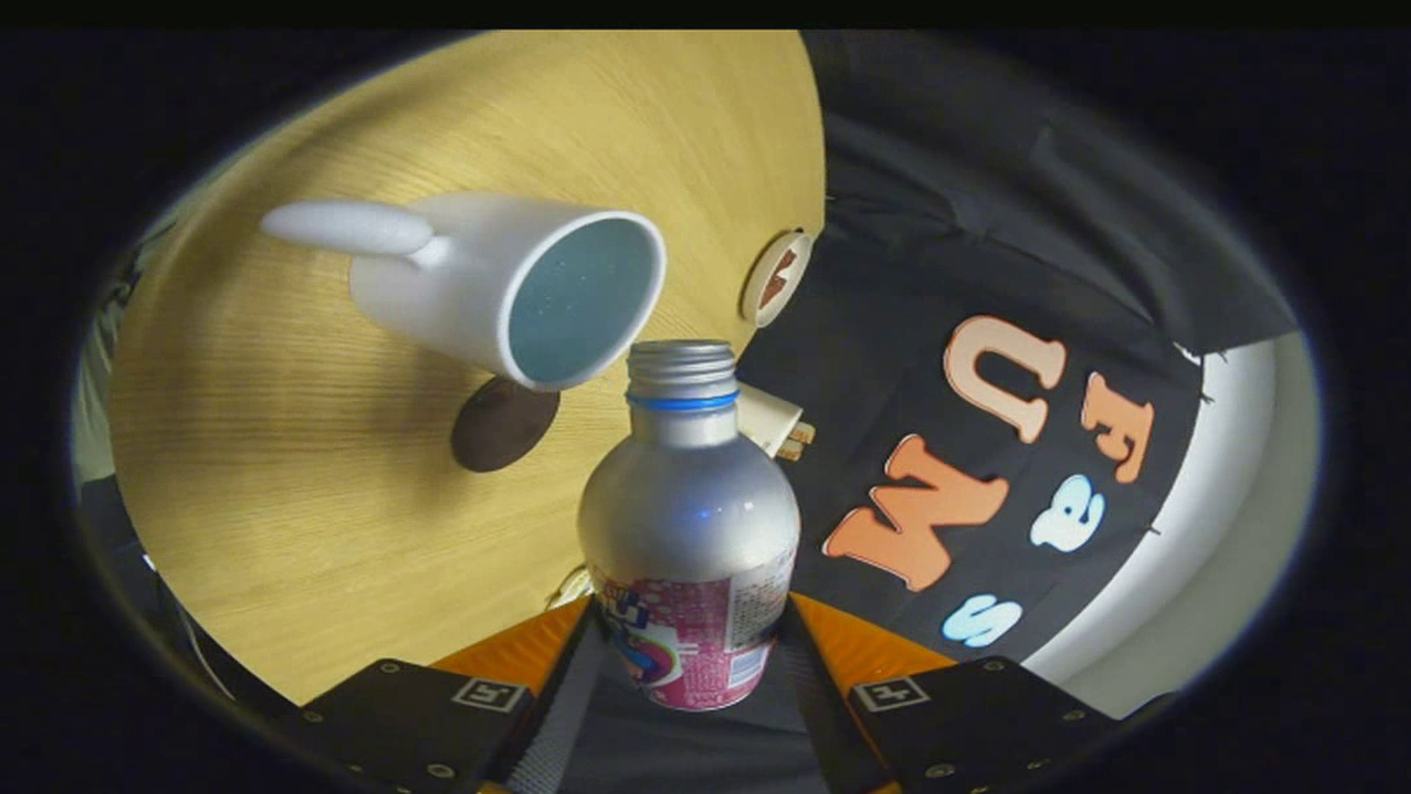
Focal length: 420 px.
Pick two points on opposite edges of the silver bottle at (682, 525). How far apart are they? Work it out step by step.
True size ≈ 6.2 cm
Endpoints: (586, 554), (794, 493)
Size in pixels = √((794 - 586)² + (554 - 493)²) = 217 px
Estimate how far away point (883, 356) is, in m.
0.69
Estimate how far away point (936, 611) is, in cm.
68.6
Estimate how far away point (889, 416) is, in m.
0.69
